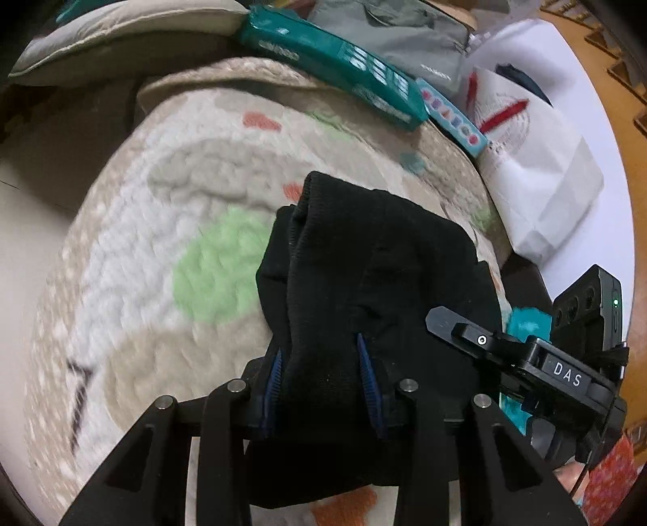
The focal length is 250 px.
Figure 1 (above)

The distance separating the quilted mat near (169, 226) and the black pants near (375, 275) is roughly 5.3 in.
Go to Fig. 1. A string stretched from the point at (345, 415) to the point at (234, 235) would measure 5.3 in.
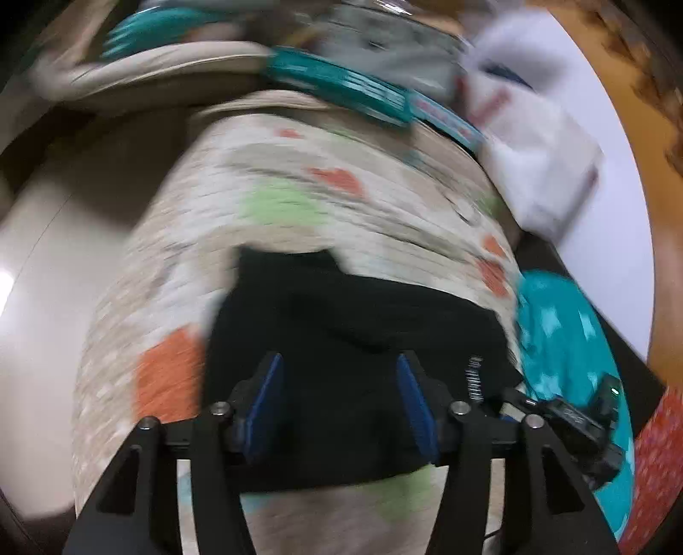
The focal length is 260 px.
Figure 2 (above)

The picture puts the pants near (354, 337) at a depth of 7.9 in.
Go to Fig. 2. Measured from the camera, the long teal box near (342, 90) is 15.5 in away.
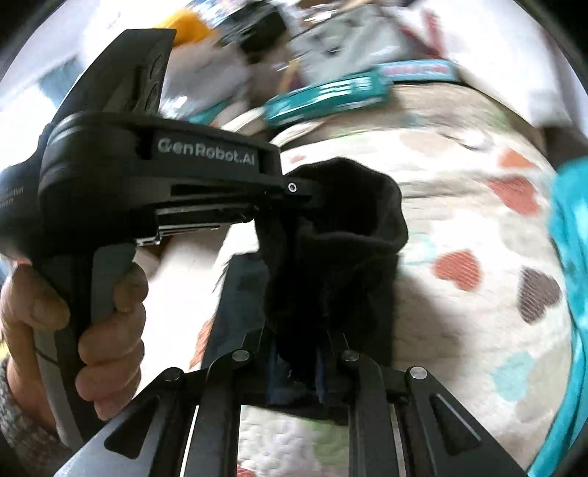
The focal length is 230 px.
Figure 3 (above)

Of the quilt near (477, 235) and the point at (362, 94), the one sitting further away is the point at (362, 94).
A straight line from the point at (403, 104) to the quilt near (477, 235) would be 14.8 in long.
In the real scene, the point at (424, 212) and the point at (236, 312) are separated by 10.8 in, point to point.
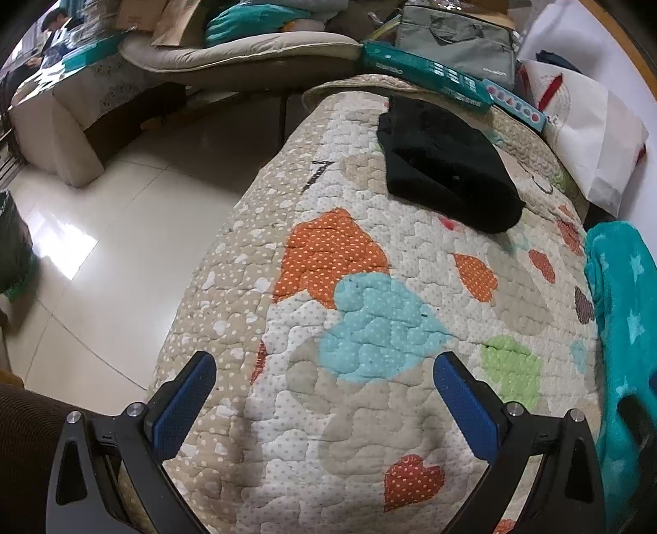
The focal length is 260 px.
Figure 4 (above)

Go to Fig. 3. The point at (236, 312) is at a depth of 9.5 in.
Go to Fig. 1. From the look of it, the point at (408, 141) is 14.9 in from the camera.
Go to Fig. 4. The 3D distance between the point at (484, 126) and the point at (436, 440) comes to 25.9 in.
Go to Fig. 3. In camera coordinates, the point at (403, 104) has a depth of 15.7 in.
